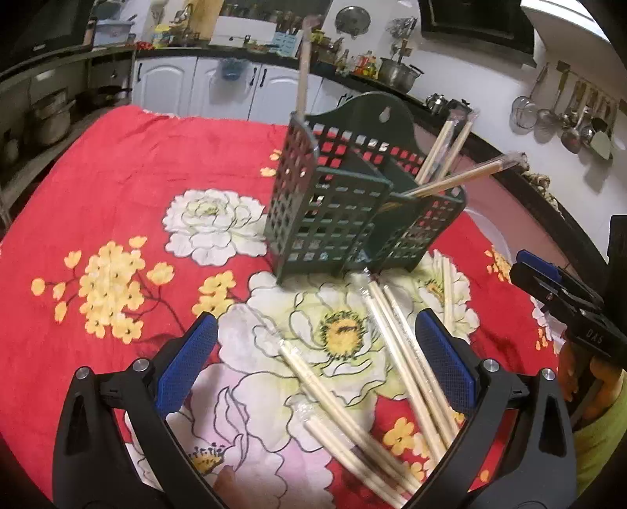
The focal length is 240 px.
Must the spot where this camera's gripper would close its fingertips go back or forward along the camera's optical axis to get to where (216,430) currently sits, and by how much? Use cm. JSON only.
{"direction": "back", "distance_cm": 2.8}

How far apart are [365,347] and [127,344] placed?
0.177m

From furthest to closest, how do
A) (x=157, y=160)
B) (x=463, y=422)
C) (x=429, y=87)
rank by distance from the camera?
(x=429, y=87) > (x=157, y=160) > (x=463, y=422)

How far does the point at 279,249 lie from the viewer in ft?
0.659

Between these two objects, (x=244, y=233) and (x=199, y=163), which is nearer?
(x=244, y=233)

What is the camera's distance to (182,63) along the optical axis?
954 mm

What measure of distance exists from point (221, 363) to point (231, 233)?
123mm

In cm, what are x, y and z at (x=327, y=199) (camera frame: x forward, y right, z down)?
(15.9, 0.9, -3.4)

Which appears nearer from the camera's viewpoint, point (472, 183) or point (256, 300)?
point (256, 300)

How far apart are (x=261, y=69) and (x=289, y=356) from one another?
157.0cm

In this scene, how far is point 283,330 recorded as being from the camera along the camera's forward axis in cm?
16.7

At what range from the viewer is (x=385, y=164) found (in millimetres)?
230

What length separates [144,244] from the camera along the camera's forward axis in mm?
175

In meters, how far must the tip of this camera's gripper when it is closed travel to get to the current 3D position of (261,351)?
0.053

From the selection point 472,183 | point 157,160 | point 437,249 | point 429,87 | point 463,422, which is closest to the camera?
point 463,422

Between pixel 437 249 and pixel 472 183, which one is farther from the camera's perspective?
pixel 472 183

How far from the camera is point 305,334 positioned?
170 millimetres

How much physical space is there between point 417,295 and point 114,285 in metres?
0.286

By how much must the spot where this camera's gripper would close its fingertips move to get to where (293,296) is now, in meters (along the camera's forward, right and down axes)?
(0.061, -0.016, 0.003)

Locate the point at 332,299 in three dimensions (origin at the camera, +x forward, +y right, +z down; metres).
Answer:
(0.198, 0.016, 0.042)

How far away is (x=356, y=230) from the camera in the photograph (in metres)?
0.194

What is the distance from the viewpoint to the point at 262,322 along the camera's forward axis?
0.166 m

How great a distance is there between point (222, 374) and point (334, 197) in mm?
138

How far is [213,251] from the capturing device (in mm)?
197

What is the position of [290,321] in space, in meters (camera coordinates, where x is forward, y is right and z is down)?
(0.174, -0.017, 0.054)

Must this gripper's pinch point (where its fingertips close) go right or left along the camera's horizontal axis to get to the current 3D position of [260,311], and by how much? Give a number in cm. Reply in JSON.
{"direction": "left", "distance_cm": 3.9}

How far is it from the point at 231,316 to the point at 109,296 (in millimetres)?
101
